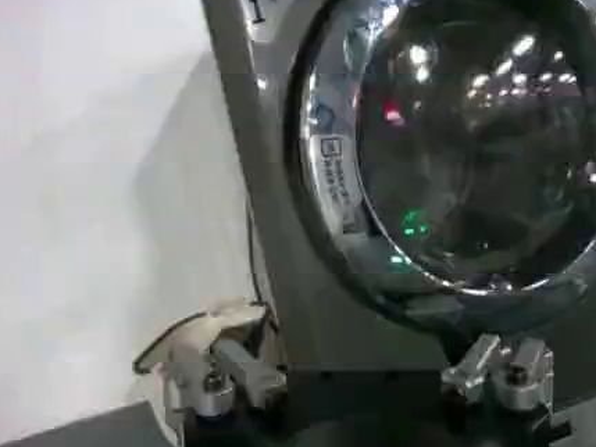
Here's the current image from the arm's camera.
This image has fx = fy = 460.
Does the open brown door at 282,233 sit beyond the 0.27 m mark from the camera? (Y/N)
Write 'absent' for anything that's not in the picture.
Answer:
absent
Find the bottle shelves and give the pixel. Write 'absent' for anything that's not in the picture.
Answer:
absent
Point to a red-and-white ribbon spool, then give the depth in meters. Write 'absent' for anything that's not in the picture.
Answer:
absent
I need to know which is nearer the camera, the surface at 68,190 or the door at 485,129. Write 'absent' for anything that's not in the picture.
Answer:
the door at 485,129
